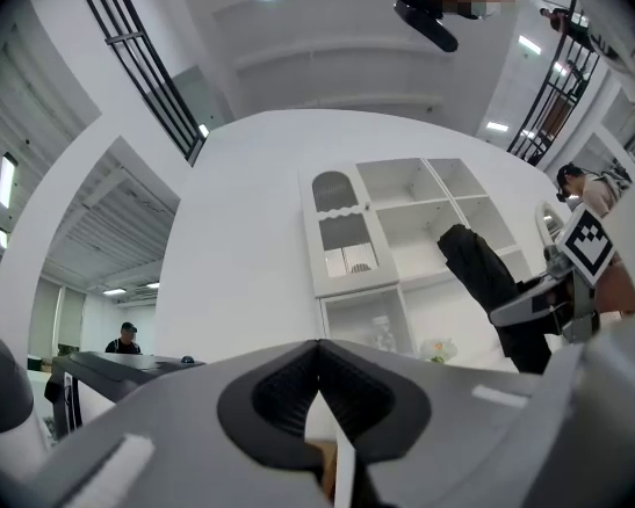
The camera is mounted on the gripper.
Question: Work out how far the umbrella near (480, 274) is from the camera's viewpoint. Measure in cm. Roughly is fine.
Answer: About 18 cm

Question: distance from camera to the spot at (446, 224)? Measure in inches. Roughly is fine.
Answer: About 30 in

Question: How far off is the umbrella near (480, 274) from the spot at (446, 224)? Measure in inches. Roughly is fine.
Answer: About 29 in

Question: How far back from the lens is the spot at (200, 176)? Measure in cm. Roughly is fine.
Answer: About 145 cm

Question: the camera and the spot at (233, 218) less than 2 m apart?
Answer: Yes

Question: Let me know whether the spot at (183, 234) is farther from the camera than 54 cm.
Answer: Yes

